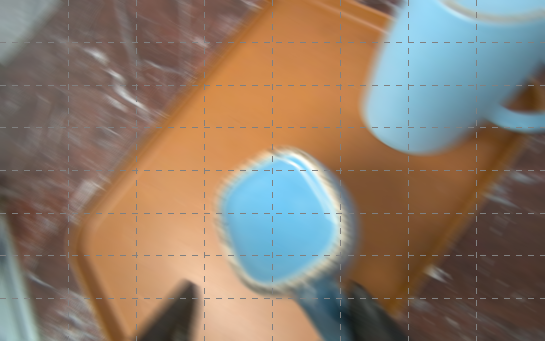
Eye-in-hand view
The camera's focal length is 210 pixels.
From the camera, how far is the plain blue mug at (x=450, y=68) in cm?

10.4

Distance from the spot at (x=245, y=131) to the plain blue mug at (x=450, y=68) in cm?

16.4

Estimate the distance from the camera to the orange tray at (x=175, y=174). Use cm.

23.0

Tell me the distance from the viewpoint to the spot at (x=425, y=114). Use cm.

13.3

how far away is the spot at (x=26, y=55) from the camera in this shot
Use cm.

38.8

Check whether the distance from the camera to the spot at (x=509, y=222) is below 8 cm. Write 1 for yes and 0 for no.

0

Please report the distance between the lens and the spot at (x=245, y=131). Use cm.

22.2

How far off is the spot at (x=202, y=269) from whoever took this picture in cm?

19.5

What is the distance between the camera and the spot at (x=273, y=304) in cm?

17.4

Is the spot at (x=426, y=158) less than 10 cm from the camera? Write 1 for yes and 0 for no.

0

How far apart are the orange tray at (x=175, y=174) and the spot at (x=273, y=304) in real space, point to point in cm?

15.3

